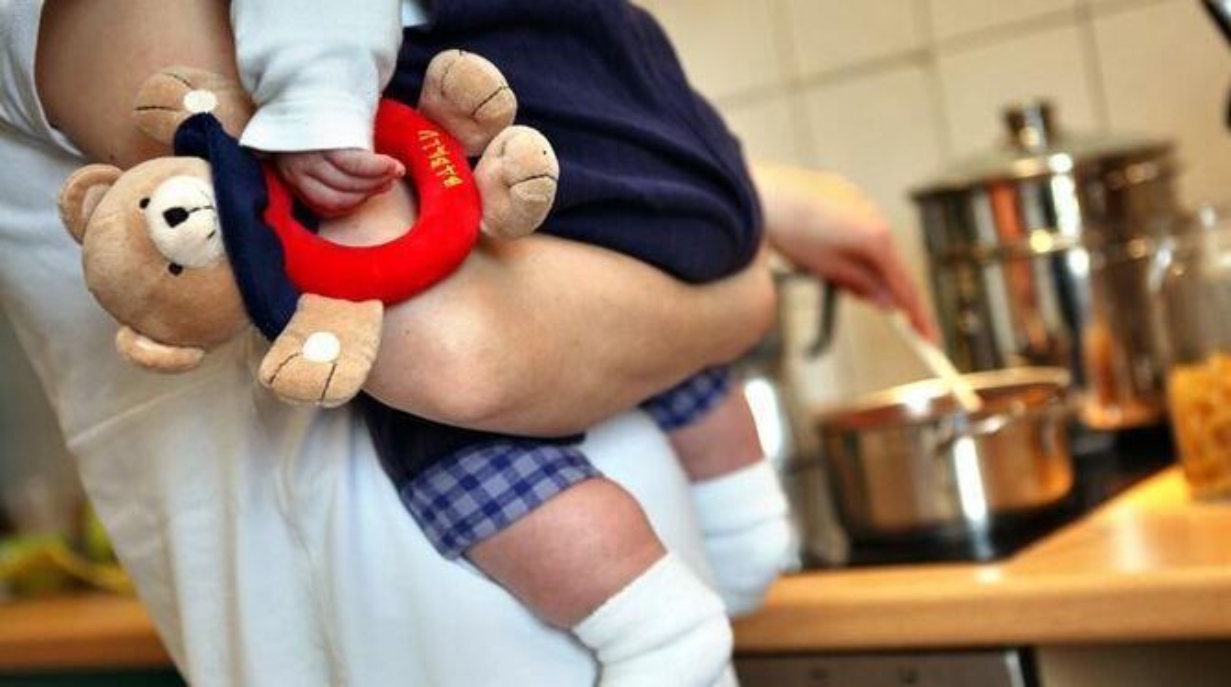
- Compute the real length of the teddy bear toy. I need it in m. Return JSON.
- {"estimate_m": 0.23}
- Width across the stainless steel pot located at [1057, 261], please. I need it in m. Return JSON.
- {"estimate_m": 0.26}
- teleop here, will the white sock located at [745, 533] fit between the pads at 0.1 m open? Return JSON.
- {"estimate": true}
- What's the camera's distance to the teddy bear toy (m)? Return JSON.
- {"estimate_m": 1.14}
- The length of the pot lid is what (m)? Return JSON.
- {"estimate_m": 0.21}
